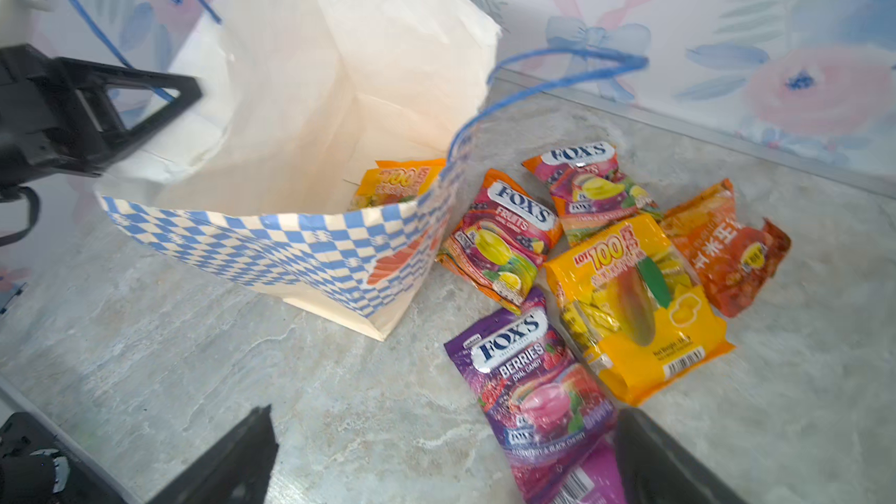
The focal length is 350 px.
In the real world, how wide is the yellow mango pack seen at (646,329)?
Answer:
roughly 14.4 cm
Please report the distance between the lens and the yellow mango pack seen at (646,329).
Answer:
roughly 37.1 cm
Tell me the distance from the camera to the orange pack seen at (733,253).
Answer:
roughly 37.7 cm
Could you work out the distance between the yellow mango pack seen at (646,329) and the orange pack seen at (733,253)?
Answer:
roughly 12.4 cm
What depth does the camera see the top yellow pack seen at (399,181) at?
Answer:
roughly 45.6 cm
